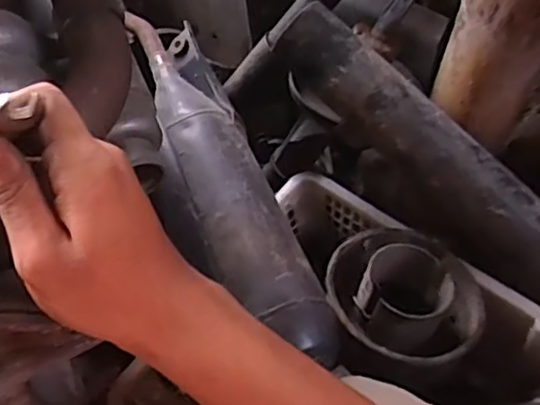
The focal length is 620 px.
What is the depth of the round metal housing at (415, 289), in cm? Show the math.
Opposite edges: (327, 297), (482, 297)
Actual size ~ 15.1 cm
Apparent size = 482 - 327 = 155 px
Depth = focal length * actual size / apparent size = 620 * 15.1 / 155 = 60.4 cm
